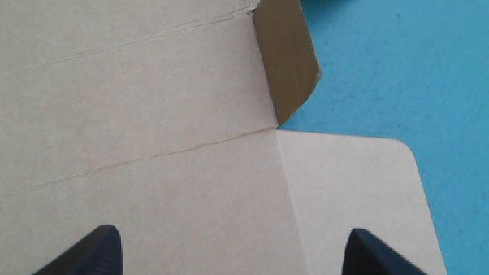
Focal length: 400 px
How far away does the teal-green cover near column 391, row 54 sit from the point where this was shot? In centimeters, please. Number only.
32.2
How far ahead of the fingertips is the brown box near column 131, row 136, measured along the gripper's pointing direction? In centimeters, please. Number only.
20.7
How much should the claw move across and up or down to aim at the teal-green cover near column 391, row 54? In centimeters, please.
right by 12.8 and up by 3.0
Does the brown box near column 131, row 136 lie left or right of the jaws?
left
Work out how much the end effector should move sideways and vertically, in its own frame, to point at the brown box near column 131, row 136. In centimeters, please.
left by 8.1 and down by 3.3
